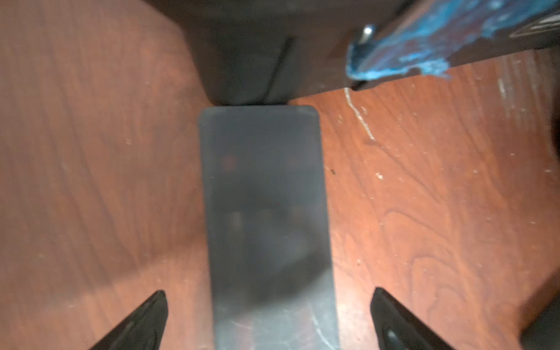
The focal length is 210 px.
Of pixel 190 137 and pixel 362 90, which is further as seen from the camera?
pixel 362 90

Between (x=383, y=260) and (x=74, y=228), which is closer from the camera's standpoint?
(x=74, y=228)

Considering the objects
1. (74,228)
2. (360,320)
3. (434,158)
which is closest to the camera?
(74,228)

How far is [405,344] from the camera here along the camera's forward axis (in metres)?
0.072

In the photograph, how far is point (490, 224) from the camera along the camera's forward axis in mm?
178

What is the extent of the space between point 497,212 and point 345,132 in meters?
0.149

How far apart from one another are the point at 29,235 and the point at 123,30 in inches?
4.84

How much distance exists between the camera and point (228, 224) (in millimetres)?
127

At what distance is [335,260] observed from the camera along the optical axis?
0.476ft

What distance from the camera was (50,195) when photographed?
0.364 feet

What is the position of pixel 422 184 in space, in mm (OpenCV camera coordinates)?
(110, 7, 166)

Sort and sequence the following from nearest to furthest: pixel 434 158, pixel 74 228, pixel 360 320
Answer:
pixel 74 228
pixel 360 320
pixel 434 158

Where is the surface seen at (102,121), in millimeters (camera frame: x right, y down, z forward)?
(-106, -30, 119)

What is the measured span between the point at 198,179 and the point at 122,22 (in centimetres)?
10.1

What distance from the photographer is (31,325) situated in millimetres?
105

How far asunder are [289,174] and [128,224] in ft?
0.332

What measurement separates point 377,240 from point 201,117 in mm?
146

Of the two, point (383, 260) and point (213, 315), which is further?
point (383, 260)

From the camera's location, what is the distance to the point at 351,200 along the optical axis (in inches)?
5.94

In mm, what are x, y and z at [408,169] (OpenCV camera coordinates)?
(98, -3, 163)

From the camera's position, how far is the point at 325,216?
14.2 cm

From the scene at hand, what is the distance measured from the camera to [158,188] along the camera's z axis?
4.85 inches

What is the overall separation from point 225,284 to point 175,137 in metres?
0.091
